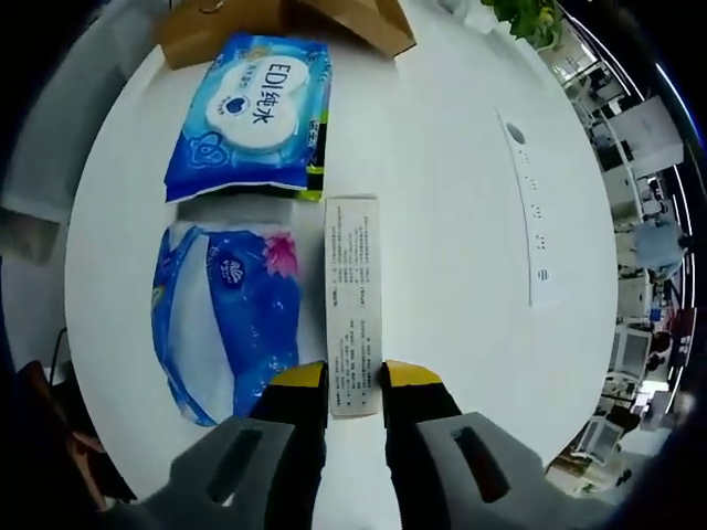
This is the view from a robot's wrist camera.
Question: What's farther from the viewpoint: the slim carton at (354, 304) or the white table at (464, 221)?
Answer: white table

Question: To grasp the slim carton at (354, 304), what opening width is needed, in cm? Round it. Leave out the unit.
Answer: 3

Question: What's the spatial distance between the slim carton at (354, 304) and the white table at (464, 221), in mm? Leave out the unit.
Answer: 153

